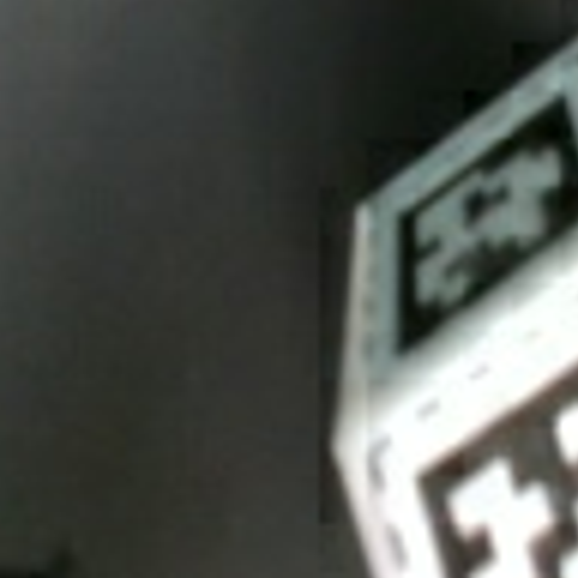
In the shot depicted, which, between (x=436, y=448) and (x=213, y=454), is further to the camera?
(x=213, y=454)

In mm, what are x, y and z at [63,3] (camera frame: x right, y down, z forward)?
(-25, -18, 109)

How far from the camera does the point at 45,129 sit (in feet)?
0.37

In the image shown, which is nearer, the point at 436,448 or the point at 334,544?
the point at 436,448

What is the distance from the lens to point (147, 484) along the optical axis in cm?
12.2

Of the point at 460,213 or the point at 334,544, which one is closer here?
the point at 460,213

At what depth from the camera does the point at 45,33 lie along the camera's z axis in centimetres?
11.0

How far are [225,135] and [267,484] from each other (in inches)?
1.01

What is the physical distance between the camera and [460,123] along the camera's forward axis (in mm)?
107

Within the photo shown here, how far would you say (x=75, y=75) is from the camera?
0.364ft

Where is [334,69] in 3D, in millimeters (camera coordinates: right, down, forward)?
(5, -14, 107)

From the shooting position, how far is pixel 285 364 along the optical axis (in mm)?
116

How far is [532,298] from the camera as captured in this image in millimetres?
79

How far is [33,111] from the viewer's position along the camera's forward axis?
0.370 ft

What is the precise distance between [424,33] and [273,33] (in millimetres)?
17

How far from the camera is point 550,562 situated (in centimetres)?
8.4

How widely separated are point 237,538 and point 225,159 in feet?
0.09

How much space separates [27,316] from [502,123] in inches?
2.26

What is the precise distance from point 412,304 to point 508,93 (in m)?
0.02

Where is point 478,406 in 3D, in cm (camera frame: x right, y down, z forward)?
(1.6, 0.6, 8.2)
